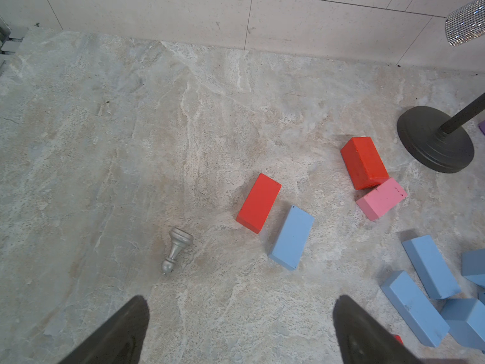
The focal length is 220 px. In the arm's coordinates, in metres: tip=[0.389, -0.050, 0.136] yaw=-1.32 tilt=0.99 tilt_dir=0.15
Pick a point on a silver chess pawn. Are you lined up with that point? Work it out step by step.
Silver chess pawn: pixel (175, 249)
Where the gripper would land, going straight down: (223, 306)
Offset right in the picture ≈ -0.047 m
Offset up in the picture ≈ 0.044 m
Picture right, in the arm's axes = (cos(yaw), sin(yaw)) = (cos(-1.32), sin(-1.32)) = (0.248, -0.969)
Picture up, in the arm's axes = (-sin(yaw), cos(yaw)) = (0.969, 0.248)
Move = offset right × picture right + offset up × picture up = -0.047 × (0.248, -0.969) + 0.044 × (0.969, 0.248) = (0.031, 0.056) m
New position = tip + move = (0.389, -0.050) + (0.031, 0.056) = (0.420, 0.006) m
Length of the move = √(0.031² + 0.056²) = 0.064 m
Lined up (within 0.02 m)? 0.064 ≥ 0.02, so no
